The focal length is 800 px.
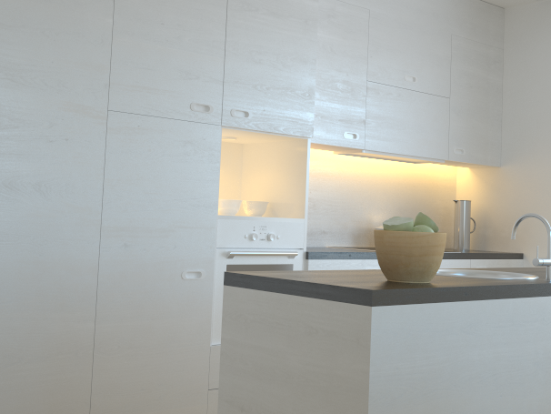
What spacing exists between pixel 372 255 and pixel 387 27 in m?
1.43

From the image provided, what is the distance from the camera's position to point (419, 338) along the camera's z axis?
2.05 metres

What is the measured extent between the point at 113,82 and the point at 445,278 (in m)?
1.77

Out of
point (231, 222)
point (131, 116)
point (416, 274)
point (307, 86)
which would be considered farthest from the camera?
point (307, 86)

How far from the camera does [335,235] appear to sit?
518 cm

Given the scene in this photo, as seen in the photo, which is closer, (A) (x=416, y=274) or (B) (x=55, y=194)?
(A) (x=416, y=274)

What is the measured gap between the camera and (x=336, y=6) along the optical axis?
4.62 m

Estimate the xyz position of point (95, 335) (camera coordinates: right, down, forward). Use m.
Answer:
(-0.76, 0.54, 3.46)

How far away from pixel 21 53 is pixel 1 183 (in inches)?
20.7

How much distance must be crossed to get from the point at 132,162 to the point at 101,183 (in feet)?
0.57

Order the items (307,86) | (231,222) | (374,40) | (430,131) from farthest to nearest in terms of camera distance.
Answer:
(430,131), (374,40), (307,86), (231,222)

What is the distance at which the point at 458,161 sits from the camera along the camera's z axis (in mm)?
5367

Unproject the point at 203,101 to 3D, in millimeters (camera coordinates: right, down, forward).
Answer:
(-340, -499, 3792)

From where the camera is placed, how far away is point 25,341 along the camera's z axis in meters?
3.27

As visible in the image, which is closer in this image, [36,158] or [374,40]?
[36,158]

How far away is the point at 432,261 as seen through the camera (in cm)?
220

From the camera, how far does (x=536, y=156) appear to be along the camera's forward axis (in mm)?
5459

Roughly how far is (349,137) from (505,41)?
5.70 feet

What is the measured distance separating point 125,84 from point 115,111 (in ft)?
0.42

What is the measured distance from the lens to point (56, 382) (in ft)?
11.0

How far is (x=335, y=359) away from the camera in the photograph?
2027 mm

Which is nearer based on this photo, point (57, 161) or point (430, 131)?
point (57, 161)

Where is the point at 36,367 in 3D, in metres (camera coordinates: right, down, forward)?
(-0.95, 0.64, 3.30)
